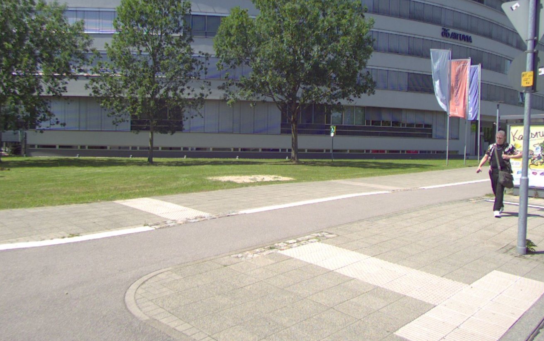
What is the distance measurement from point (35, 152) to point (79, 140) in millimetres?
3696

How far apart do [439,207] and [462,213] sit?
0.68 meters

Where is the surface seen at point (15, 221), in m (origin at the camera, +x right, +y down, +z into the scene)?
(-4.32, 0.83, 6.69)

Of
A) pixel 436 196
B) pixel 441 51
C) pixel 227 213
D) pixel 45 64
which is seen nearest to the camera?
pixel 227 213

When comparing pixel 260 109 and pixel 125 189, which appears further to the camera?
pixel 260 109

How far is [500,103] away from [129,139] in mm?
40177

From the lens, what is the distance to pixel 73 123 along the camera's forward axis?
32260mm

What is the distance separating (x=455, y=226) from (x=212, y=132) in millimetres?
27746

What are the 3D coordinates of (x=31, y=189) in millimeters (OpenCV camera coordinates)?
(-5872, 464, 9684)

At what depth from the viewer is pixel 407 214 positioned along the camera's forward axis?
8.60m

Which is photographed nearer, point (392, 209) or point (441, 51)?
point (392, 209)

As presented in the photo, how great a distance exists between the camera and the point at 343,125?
1476 inches

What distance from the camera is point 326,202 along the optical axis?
9.71 metres

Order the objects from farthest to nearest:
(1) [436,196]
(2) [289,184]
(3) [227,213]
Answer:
(2) [289,184], (1) [436,196], (3) [227,213]

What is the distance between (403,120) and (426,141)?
3.56m

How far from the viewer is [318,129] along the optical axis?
36.4 m

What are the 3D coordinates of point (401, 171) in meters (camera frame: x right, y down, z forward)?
(6.01, 0.05, 19.80)

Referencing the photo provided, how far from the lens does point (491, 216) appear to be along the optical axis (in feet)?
28.5

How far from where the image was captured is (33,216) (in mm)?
7126

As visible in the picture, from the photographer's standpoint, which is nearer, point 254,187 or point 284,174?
point 254,187

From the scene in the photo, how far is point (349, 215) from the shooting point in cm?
827

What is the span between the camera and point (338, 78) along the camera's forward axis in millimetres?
23246

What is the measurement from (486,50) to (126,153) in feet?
127
